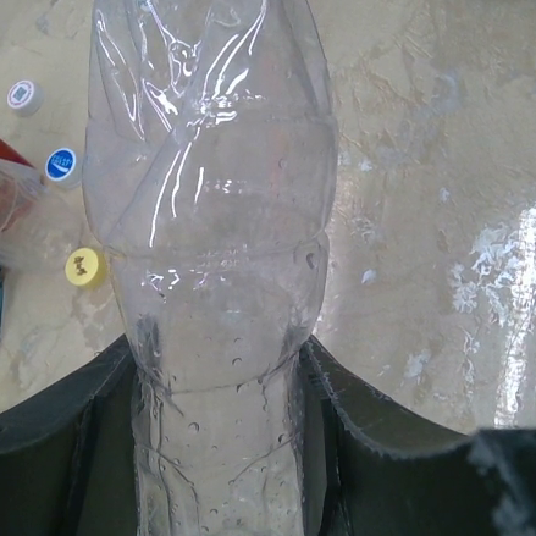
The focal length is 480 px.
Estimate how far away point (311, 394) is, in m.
0.10
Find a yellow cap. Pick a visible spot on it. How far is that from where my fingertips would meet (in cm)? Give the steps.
Where the fingertips would meet: pixel (223, 336), depth ≈ 14.8 cm
Yellow cap: pixel (86, 266), depth ≈ 34.9 cm
Forward = object depth - fingertip depth = 34.9 - 14.8 = 20.1 cm
Right of the fingertips ≈ -11.2 cm
Down from the fingertips ≈ -1.8 cm
Total distance = √(forward² + right² + down²) = √(20.1² + (-11.2)² + (-1.8)²) = 23.1 cm
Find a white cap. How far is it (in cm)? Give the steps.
Location: (26, 94)
Edges: (14, 111), (36, 83)
Span in pixels = √((36 - 14)² + (111 - 83)²) = 36 px
True span ≈ 3.1 cm
Distance from the camera = focal length · true span / span in pixels = 480 · 3.1 / 36 = 41.3 cm
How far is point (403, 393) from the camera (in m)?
0.28
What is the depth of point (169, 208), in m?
0.08
